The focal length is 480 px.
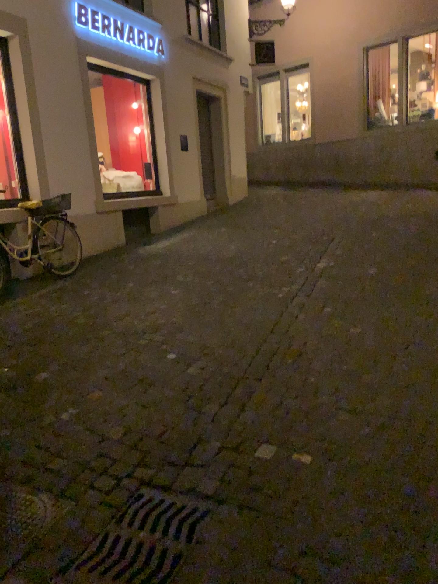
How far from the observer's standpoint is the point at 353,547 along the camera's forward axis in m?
1.68

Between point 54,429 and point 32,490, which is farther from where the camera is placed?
point 54,429

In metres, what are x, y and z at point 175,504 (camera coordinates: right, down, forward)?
(-0.18, 0.93, 2.05)

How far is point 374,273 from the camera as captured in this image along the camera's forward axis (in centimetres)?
498

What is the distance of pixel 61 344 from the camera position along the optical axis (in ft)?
12.3

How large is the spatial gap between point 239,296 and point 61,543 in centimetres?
304

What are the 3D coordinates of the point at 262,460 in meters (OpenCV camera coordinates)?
(0.21, 0.81, 2.24)

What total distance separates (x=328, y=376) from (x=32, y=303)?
3.10m

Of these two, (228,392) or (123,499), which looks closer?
(123,499)

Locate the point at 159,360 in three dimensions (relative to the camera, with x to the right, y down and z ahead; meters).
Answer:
(-0.41, 0.53, 3.42)

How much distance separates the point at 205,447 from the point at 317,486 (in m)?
0.62

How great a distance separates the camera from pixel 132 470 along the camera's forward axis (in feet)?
7.47

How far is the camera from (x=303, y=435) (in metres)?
2.38

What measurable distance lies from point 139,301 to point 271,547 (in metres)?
3.18

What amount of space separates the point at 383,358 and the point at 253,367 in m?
0.84

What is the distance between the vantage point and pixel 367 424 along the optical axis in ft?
7.82

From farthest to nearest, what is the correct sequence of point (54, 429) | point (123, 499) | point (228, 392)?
point (228, 392) → point (54, 429) → point (123, 499)

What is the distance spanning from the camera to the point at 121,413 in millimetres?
2762

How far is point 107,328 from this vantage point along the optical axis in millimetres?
4023

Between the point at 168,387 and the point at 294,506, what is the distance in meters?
1.30

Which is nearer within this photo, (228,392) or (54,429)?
(54,429)

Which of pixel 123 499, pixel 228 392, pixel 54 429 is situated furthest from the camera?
pixel 228 392

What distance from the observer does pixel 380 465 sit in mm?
2078
